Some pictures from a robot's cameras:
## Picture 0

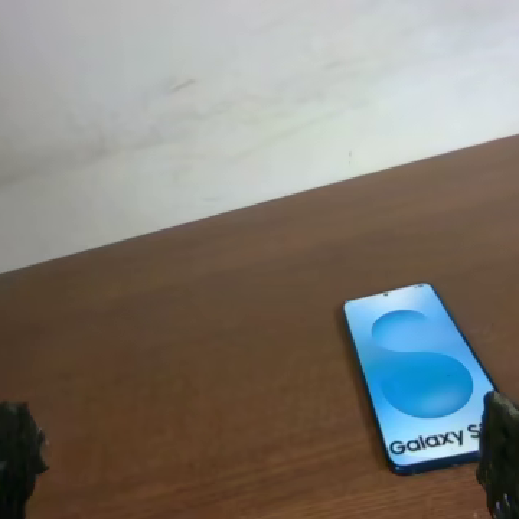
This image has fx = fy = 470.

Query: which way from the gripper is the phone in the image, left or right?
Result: right
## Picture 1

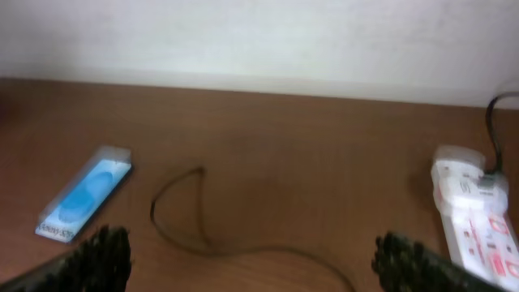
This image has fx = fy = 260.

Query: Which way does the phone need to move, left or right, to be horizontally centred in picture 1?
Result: right
